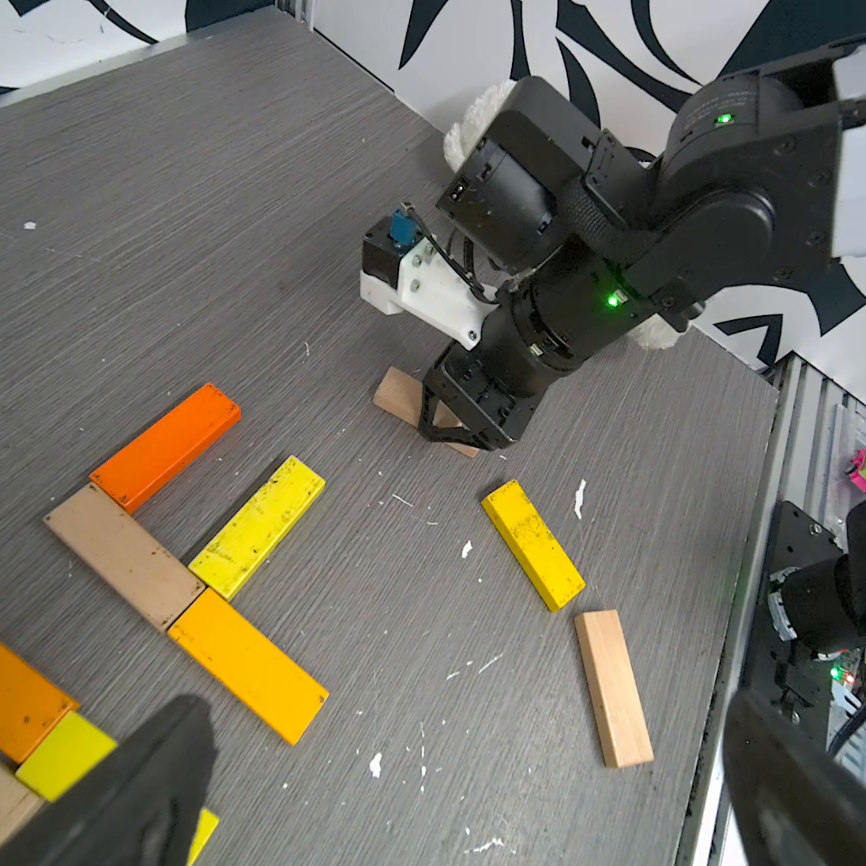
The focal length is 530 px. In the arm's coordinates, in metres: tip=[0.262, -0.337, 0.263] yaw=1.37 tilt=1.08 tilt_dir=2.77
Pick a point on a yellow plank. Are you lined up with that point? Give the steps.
Yellow plank: at (537, 550)
Spot straight below the gripper: (314, 778)
Offset right in the picture ≈ 0.140 m
Offset up in the picture ≈ 0.136 m
Picture right, in the arm's axes = (cos(yaw), sin(yaw)) = (cos(1.37), sin(1.37)) = (0.199, 0.980)
Picture up, in the arm's axes = (-sin(yaw), cos(yaw)) = (-0.980, 0.199)
Move = offset right × picture right + offset up × picture up = 0.140 × (0.199, 0.980) + 0.136 × (-0.980, 0.199) = (-0.105, 0.164) m
Goal = tip + move = (0.262, -0.337) + (-0.105, 0.164) = (0.157, -0.173) m
Distance to move = √((-0.105)² + 0.164²) = 0.195 m
Lined up (within 0.02 m)? 0.195 ≥ 0.02, so no
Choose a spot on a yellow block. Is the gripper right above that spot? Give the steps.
Yellow block: at (227, 562)
Spot straight below the gripper: (314, 778)
Offset right in the picture ≈ -0.068 m
Offset up in the picture ≈ 0.102 m
Picture right, in the arm's axes = (cos(yaw), sin(yaw)) = (cos(1.37), sin(1.37)) = (0.199, 0.980)
Picture up, in the arm's axes = (-sin(yaw), cos(yaw)) = (-0.980, 0.199)
Move = offset right × picture right + offset up × picture up = -0.068 × (0.199, 0.980) + 0.102 × (-0.980, 0.199) = (-0.113, -0.046) m
Goal = tip + move = (0.262, -0.337) + (-0.113, -0.046) = (0.149, -0.383) m
Distance to move = √((-0.113)² + (-0.046)²) = 0.122 m
Lined up (within 0.02 m)? 0.122 ≥ 0.02, so no
